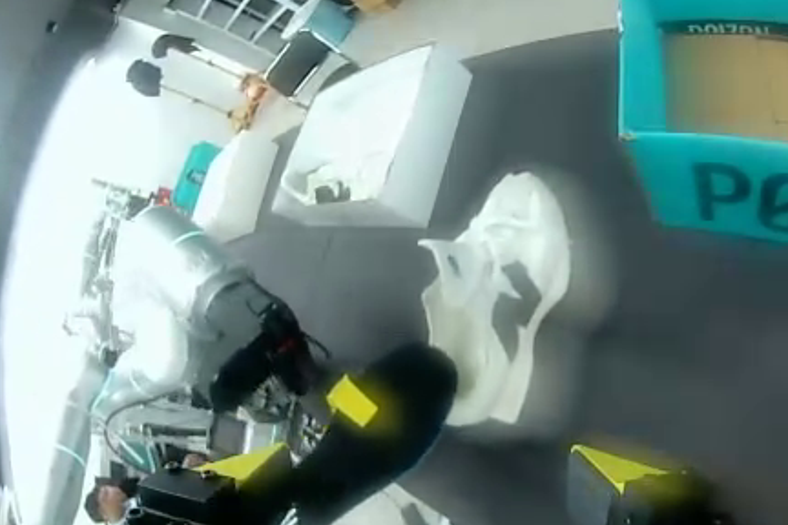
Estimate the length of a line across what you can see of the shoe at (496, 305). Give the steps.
True size ≈ 25.8 cm
Edge pixels: (493, 191), (500, 420)
Size in pixels = √((500 - 493)² + (420 - 191)²) = 229 px
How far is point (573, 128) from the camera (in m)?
0.428
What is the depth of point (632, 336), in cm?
34.5
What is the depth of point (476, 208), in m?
0.506
